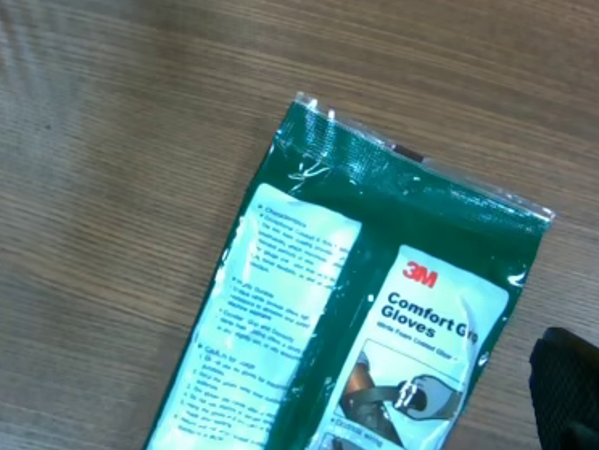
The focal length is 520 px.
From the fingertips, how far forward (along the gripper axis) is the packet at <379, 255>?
13.0 cm or so.

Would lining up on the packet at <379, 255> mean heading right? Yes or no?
Yes

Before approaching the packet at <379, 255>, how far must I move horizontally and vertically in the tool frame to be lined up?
You'd move 5.5 cm to the right and 6.7 cm down.

